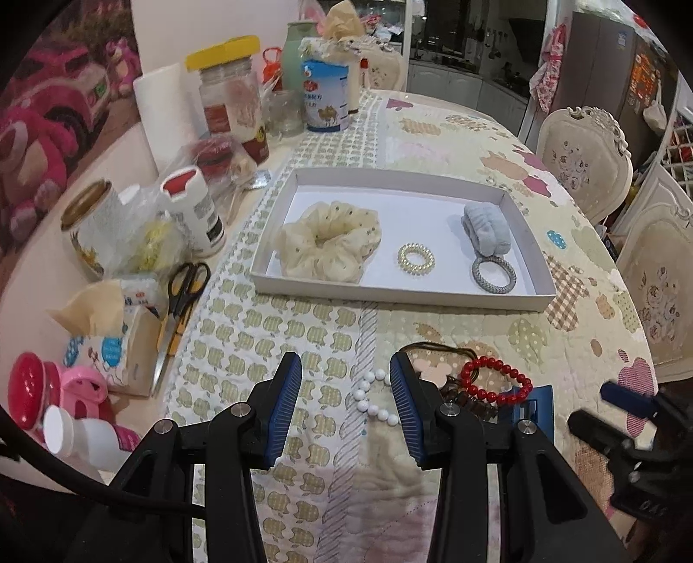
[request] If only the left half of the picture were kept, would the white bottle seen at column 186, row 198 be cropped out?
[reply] No.
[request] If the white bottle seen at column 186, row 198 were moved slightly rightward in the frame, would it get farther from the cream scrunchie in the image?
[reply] No.
